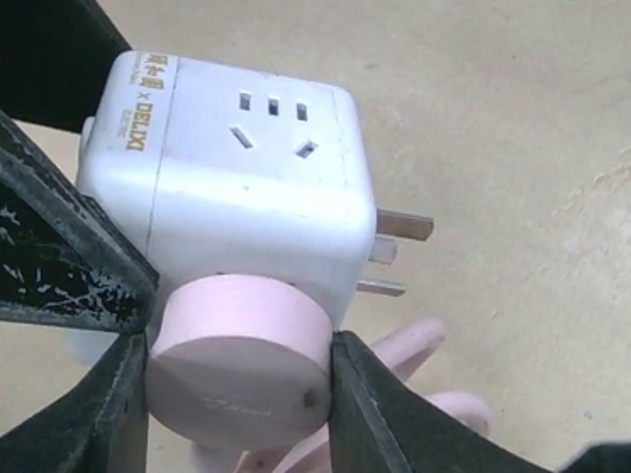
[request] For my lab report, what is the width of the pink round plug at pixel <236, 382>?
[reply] 3.1 centimeters
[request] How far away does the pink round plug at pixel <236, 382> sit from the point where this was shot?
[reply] 13.1 centimeters
